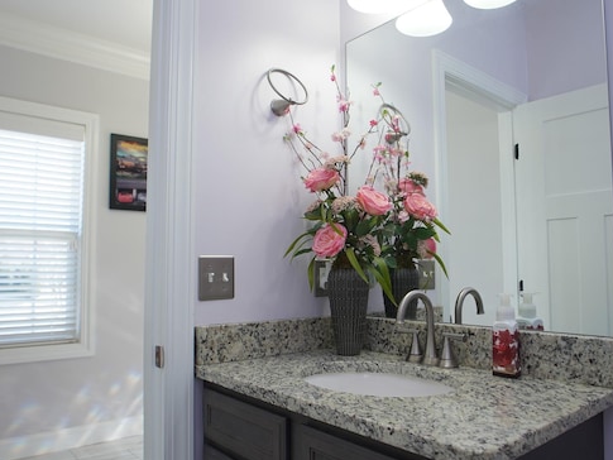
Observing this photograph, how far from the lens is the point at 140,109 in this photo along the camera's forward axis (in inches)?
140

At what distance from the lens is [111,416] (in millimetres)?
3265

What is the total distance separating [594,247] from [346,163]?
75cm

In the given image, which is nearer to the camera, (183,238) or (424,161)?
(183,238)

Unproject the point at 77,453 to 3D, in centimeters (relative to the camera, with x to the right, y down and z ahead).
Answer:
(-147, 143, 299)

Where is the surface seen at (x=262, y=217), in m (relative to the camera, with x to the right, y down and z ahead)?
(-0.14, -0.04, 1.51)

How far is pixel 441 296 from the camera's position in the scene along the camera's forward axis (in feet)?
4.76

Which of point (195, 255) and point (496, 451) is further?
point (195, 255)

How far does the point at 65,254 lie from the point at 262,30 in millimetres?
2326

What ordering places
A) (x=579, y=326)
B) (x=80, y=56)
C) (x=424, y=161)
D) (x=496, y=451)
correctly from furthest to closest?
1. (x=80, y=56)
2. (x=424, y=161)
3. (x=579, y=326)
4. (x=496, y=451)

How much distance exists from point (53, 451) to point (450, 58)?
126 inches

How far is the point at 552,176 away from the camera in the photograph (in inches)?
47.8

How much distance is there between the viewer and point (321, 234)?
4.62ft

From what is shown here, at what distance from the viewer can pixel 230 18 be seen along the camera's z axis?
149cm

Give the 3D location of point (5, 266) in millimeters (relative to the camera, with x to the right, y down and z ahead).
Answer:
(-1882, 226, 2945)

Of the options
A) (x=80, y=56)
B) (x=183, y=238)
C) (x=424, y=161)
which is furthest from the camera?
(x=80, y=56)

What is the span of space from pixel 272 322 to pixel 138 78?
9.01 ft

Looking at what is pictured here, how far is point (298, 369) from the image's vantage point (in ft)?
4.16

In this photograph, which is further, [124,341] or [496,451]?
[124,341]

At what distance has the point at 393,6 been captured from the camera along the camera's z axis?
1620 millimetres

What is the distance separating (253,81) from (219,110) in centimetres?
17

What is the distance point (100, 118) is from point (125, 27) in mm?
645

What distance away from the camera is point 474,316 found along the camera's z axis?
1361 millimetres
